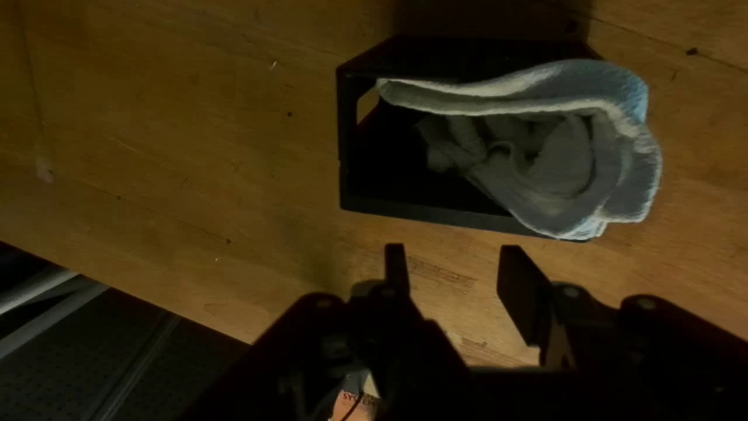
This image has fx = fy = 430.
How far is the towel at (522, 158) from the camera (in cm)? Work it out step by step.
Real size ~ 7.2 cm
Edge pixels: (514, 72), (530, 228)
Apparent size = sqrt((530 - 514)**2 + (228 - 72)**2) = 157 px
Distance = focal length * real size / apparent size = 430 * 7.2 / 157 = 19.7 cm
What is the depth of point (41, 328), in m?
0.99
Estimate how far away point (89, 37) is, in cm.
39.1
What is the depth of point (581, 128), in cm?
19.2
